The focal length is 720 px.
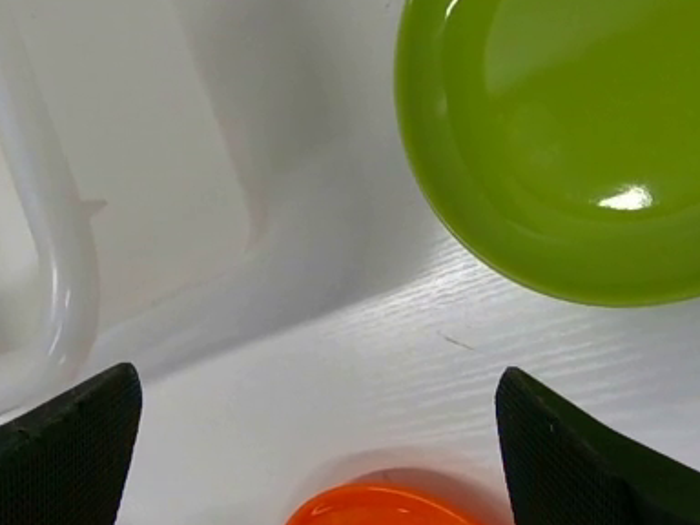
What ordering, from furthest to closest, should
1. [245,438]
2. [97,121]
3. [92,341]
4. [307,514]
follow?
[245,438] → [307,514] → [97,121] → [92,341]

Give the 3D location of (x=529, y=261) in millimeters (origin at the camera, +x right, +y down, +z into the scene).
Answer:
(61, 0, 246)

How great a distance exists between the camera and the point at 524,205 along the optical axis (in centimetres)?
24.9

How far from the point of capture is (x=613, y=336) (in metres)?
0.246

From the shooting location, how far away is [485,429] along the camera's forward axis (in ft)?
0.910

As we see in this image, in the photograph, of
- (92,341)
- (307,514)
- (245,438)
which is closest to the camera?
(92,341)

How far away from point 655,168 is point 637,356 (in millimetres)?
64

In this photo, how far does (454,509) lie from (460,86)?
0.519 feet

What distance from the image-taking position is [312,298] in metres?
0.316

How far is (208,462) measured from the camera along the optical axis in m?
0.368

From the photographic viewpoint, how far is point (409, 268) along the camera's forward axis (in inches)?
11.32

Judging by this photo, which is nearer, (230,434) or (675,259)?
(675,259)

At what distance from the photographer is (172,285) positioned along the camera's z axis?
28.7 centimetres

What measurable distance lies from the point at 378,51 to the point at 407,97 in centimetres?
3.3

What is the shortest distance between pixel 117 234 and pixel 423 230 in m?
0.115

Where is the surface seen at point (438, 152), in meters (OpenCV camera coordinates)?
(0.032, -0.039, 0.259)

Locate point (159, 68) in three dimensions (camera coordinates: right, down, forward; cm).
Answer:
(-8.3, -8.4, 31.2)

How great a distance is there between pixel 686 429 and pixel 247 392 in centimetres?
19.6

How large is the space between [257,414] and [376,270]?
0.101 metres

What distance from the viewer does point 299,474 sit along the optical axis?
0.334m

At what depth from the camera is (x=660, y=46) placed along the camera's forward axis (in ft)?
0.727

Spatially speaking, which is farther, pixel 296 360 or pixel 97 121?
pixel 296 360

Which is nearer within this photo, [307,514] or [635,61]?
[635,61]
